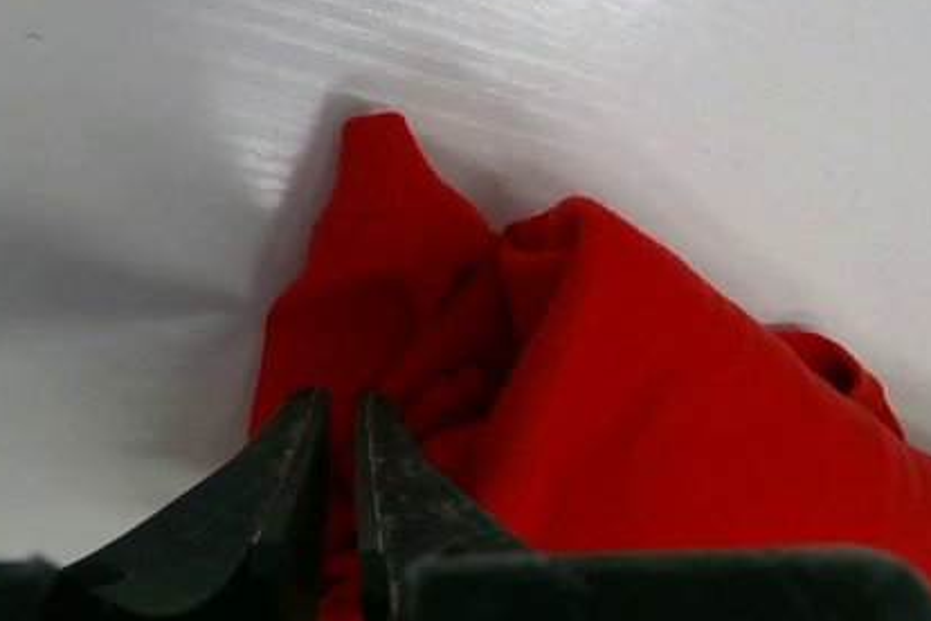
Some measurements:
With the gripper as reference, the red fabric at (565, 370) sits to the right.
